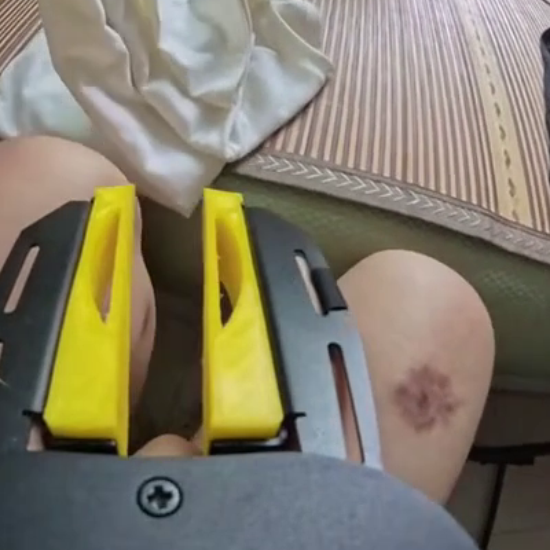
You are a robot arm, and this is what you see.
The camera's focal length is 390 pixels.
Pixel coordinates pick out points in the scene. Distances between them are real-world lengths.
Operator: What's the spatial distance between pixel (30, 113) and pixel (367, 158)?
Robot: 30.8 centimeters.
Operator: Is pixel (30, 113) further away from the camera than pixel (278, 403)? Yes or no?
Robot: Yes.
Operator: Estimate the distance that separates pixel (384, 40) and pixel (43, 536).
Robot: 49.8 centimeters.
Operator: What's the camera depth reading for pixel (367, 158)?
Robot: 32.9 centimeters.
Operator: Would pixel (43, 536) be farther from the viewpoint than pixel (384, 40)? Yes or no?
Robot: No.
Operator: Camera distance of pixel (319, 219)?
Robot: 31.9 centimeters.
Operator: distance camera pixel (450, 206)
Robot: 32.5 centimeters.
